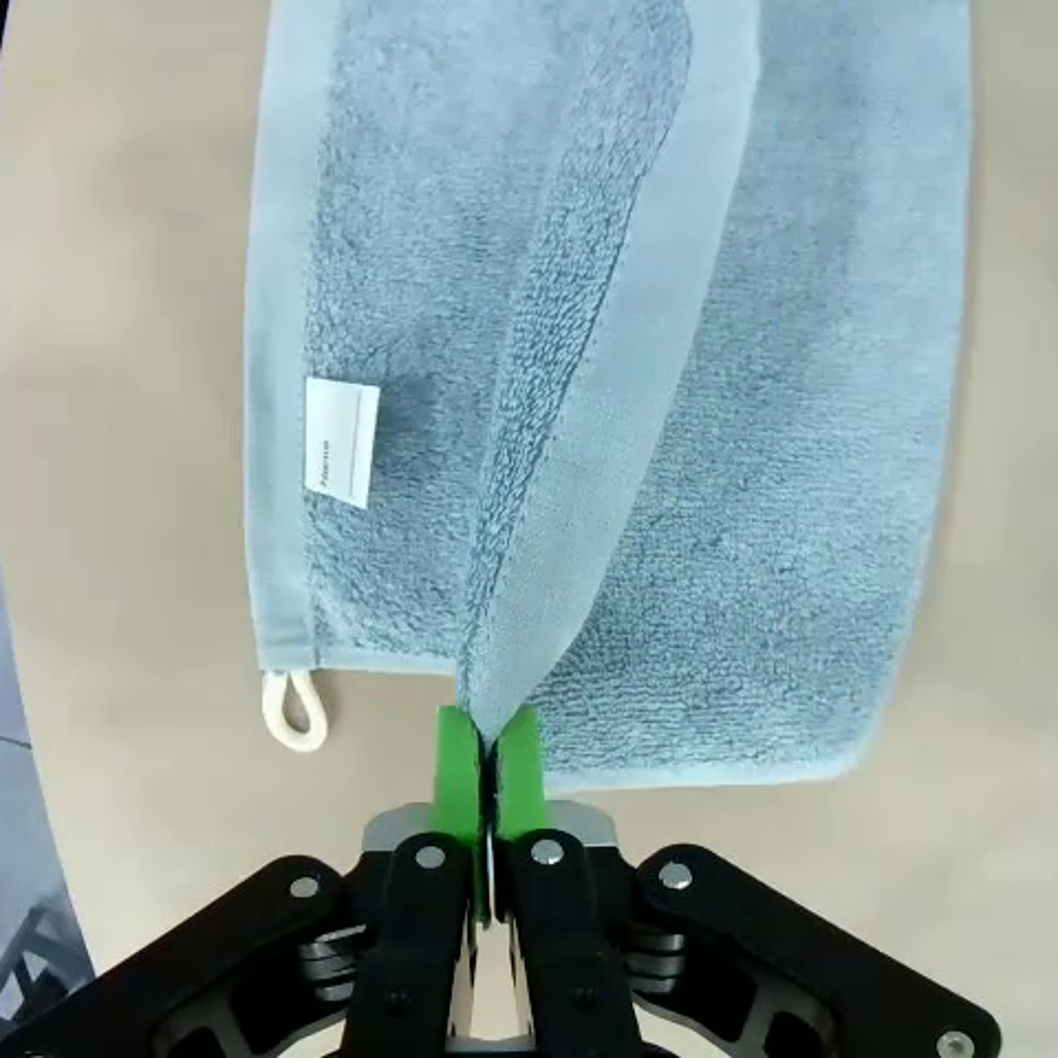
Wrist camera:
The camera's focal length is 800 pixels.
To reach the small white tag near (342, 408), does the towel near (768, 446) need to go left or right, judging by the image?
left
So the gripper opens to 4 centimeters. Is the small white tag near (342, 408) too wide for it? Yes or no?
no
